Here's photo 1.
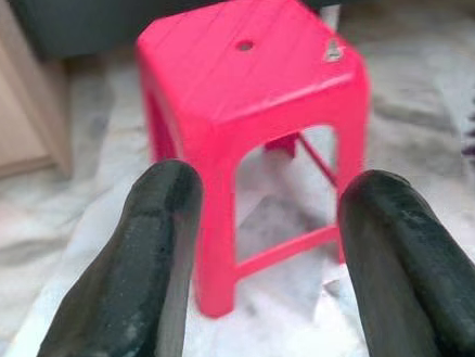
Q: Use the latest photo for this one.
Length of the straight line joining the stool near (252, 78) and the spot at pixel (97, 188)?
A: The distance is about 60.4 cm.
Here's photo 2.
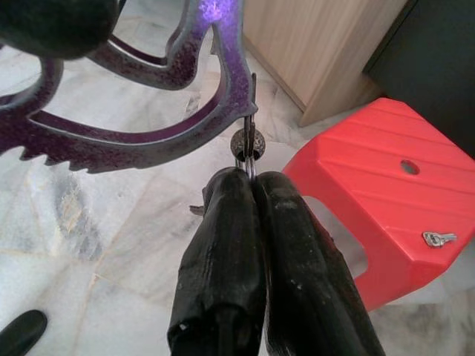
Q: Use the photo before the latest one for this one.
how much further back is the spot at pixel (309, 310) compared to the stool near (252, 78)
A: Around 25.6 cm, I think.
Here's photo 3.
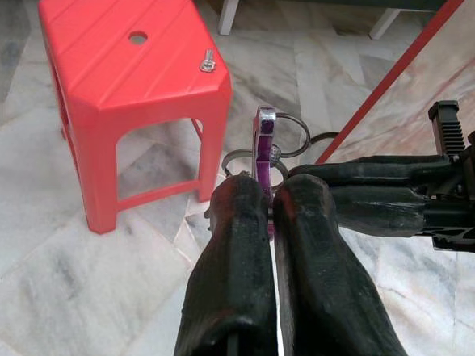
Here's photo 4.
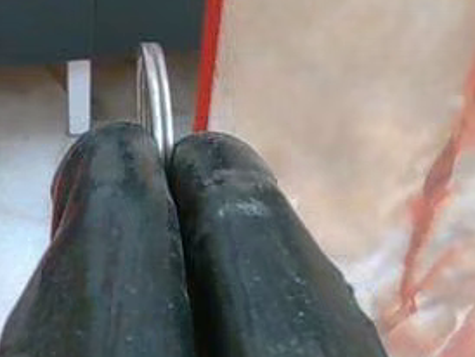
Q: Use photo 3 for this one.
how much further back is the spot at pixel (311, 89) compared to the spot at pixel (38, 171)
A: 37.4 cm more distance.
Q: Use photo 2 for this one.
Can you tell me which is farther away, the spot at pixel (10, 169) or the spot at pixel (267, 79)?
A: The spot at pixel (267, 79) lies farther out.
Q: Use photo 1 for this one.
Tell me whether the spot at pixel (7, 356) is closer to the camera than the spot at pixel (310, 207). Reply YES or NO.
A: YES.
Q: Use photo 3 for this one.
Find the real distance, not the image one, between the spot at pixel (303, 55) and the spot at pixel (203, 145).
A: I get 83.0 cm.
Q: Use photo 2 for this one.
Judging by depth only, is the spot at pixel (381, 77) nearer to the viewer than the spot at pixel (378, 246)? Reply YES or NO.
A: NO.
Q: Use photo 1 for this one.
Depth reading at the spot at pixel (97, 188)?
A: The depth is 103.7 cm.
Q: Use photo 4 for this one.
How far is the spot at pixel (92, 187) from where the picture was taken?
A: 7.3 cm, roughly.
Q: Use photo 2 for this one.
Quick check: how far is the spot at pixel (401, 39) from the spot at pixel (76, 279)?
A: About 106.7 cm apart.
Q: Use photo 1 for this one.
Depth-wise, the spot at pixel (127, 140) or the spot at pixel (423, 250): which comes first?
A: the spot at pixel (423, 250)
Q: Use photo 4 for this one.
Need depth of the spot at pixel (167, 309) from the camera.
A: Around 6.0 cm.
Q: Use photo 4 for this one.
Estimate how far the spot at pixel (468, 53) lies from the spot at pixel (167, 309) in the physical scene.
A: About 31.5 cm apart.
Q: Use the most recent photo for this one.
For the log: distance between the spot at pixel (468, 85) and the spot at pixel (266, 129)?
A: Close to 10.5 cm.
